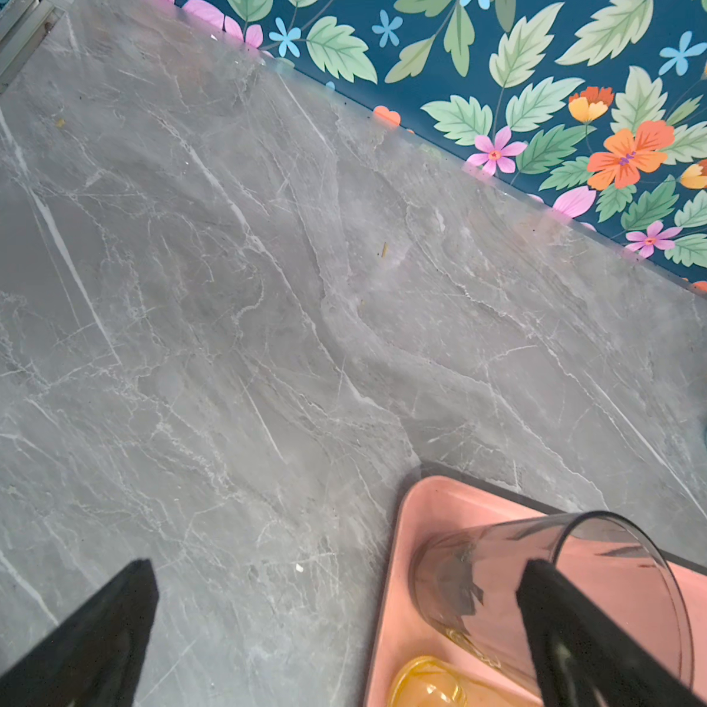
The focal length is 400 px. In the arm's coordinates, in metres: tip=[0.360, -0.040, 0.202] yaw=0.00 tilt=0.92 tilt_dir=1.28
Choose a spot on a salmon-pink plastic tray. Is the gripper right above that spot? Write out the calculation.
Salmon-pink plastic tray: pixel (442, 504)
Spot straight below the gripper: (248, 550)
Offset right in the picture ~ 0.146 m
Offset up in the picture ~ 0.028 m
Picture right, in the arm's axes = (cos(yaw), sin(yaw)) = (cos(0.00), sin(0.00)) = (1.000, 0.000)
Picture up, in the arm's axes = (-sin(yaw), cos(yaw)) = (0.000, 1.000)
Move = offset right * picture right + offset up * picture up = 0.146 * (1.000, 0.000) + 0.028 * (0.000, 1.000) = (0.146, 0.028) m
Target = tip + move = (0.360, -0.040) + (0.146, 0.028) = (0.506, -0.012) m
Length of the move = sqrt(0.146**2 + 0.028**2) = 0.149 m
Lined up (within 0.02 m)? 0.149 >= 0.02, so no
